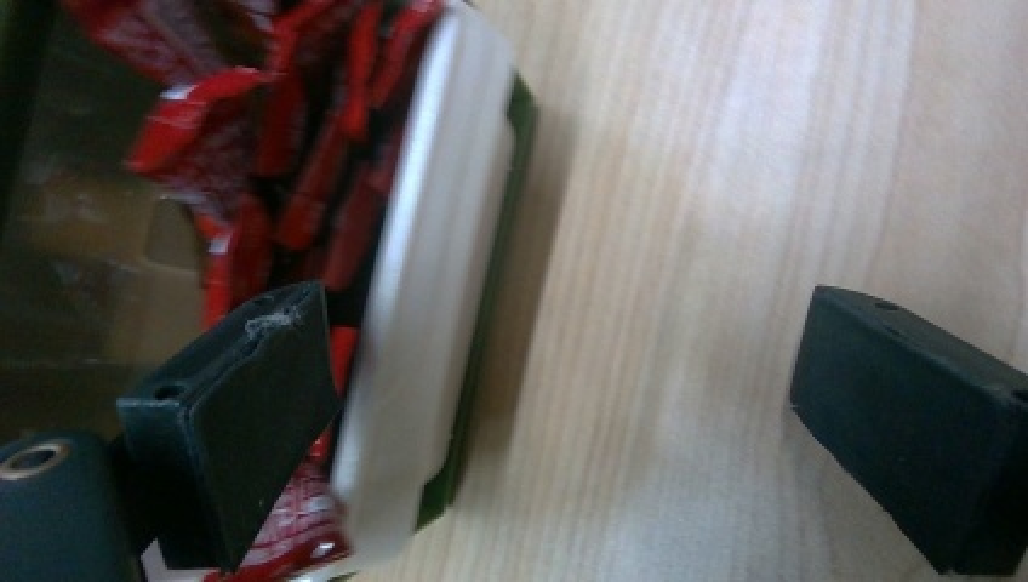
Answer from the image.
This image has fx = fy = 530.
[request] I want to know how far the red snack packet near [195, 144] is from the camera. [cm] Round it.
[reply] Looks like 9 centimetres.
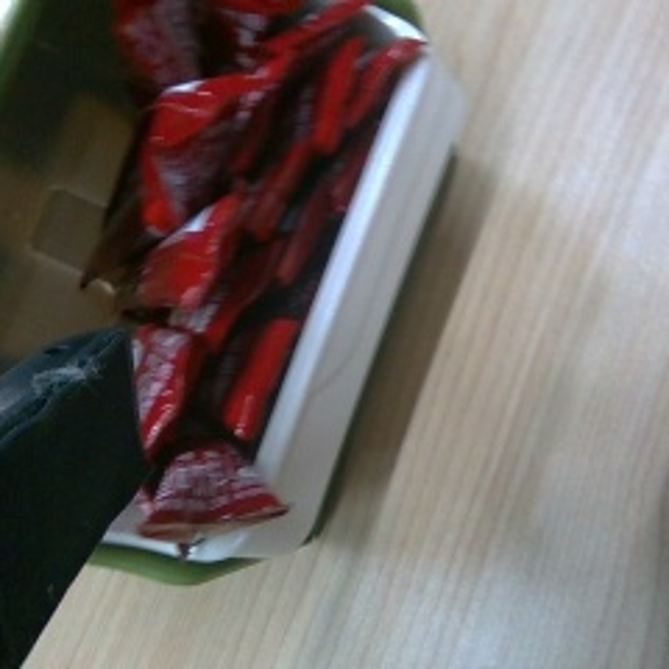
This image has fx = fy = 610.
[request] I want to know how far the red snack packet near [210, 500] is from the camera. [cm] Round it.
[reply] Looks like 12 centimetres.
